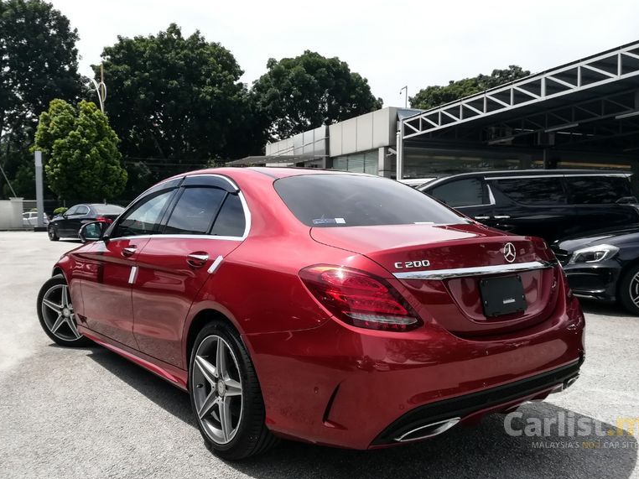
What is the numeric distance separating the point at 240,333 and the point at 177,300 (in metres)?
0.67

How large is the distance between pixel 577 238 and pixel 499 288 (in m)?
4.97

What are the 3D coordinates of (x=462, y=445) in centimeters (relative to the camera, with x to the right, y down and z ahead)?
(78, 112, 300)

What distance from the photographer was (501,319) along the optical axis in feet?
8.17

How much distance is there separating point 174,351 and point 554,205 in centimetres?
692

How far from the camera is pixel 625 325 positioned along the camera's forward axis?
600 cm

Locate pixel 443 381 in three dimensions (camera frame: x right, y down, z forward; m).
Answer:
(0.51, 0.58, 2.25)

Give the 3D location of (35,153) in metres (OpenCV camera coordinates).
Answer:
(-15.67, -4.77, 30.08)

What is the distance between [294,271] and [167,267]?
114 cm

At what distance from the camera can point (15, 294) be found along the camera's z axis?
813cm

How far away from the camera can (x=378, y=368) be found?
2176 millimetres

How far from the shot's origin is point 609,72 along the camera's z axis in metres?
14.5

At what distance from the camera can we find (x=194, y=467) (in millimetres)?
2754

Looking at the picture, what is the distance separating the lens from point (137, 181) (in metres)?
42.2

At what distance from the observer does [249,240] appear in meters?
2.80

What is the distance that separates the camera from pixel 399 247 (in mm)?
2403

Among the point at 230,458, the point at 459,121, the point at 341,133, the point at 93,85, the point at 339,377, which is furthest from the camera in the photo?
the point at 93,85

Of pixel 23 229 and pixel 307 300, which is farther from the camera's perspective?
pixel 23 229

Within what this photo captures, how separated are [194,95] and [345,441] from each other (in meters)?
43.0

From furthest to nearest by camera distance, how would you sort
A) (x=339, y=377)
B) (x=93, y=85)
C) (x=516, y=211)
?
(x=93, y=85) → (x=516, y=211) → (x=339, y=377)

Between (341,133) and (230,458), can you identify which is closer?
(230,458)

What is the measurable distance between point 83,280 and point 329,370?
2899mm

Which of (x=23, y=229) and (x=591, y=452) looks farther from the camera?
(x=23, y=229)
